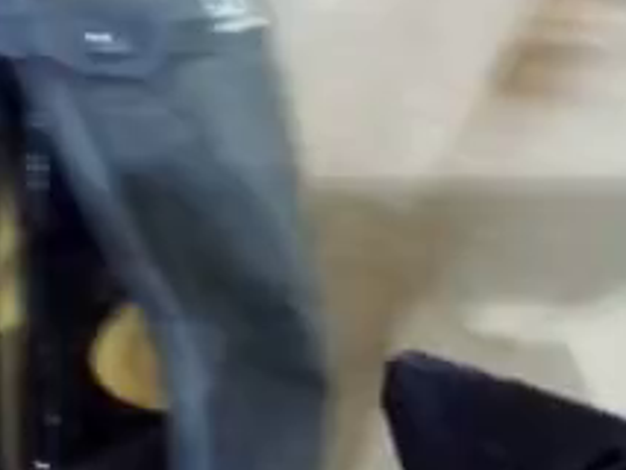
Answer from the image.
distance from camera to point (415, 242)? approx. 32.2 cm
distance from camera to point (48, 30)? approx. 22.5 cm
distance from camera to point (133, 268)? approx. 24.0 cm
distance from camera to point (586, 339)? approx. 32.3 cm
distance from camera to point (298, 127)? approx. 32.0 cm
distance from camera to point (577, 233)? approx. 32.1 cm
